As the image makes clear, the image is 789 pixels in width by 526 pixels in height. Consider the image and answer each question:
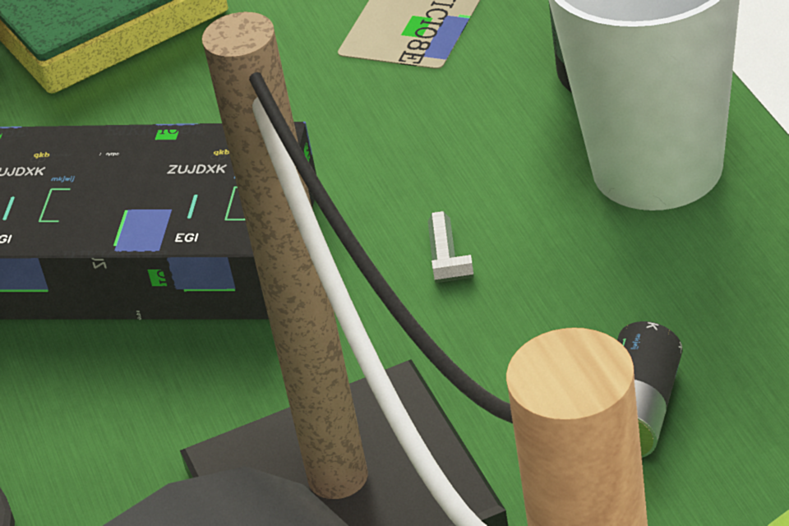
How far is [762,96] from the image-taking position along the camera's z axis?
79.09 inches

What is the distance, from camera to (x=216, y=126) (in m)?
0.997

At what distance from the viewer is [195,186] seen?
0.969 m

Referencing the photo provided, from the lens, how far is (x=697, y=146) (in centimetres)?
95.1

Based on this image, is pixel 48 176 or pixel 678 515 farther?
pixel 48 176

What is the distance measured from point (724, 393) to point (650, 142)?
11.6cm

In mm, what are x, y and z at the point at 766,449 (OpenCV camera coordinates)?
(142, 71, 867)

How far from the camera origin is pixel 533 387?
490mm

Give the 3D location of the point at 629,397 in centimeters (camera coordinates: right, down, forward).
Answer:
(5.1, 2.9, 48.8)

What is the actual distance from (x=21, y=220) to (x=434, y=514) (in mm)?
240

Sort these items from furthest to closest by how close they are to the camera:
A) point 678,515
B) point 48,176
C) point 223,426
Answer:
point 48,176, point 223,426, point 678,515

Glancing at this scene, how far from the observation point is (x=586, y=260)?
957 millimetres

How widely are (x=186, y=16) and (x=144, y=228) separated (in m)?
0.189

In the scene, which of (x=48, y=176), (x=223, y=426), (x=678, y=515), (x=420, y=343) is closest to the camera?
(x=420, y=343)

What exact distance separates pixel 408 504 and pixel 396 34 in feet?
1.022

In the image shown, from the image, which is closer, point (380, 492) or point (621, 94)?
point (380, 492)

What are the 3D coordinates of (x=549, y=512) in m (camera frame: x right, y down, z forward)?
(0.034, 0.056, 0.506)

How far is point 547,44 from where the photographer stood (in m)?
1.069

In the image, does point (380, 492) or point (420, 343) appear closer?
point (420, 343)

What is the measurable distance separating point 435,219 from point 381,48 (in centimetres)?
13.8

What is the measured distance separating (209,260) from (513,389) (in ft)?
1.506

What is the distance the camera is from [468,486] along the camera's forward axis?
0.853m

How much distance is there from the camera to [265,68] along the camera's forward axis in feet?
2.371
